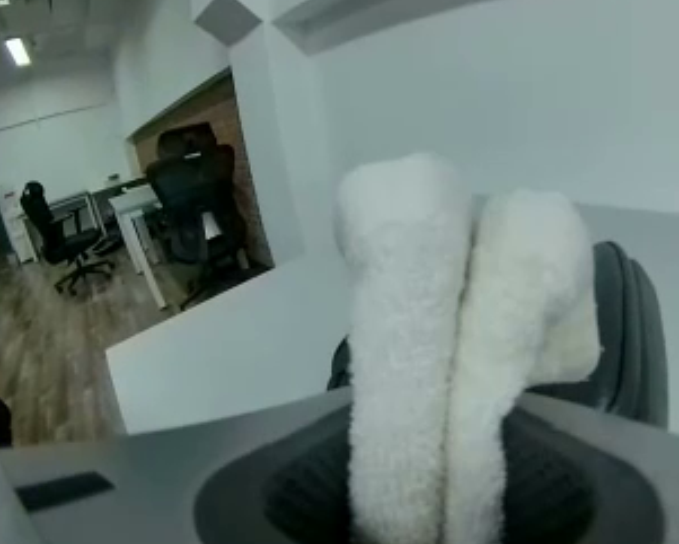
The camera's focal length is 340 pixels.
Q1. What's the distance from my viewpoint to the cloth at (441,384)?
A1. Seen from the camera, the cloth at (441,384) lies at a depth of 62 mm.

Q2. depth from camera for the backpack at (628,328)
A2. The camera is separated from the backpack at (628,328) by 167 mm.

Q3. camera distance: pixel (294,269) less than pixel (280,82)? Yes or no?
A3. Yes

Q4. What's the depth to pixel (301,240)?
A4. Relative to the camera, pixel (301,240) sits at a depth of 1607 mm.

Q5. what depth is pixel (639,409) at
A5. The camera is separated from pixel (639,409) by 133 mm.

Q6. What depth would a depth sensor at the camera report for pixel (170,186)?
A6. In this image, the depth of pixel (170,186) is roughly 1873 mm.

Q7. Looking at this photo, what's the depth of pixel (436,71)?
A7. In camera coordinates, pixel (436,71) has a depth of 912 mm.

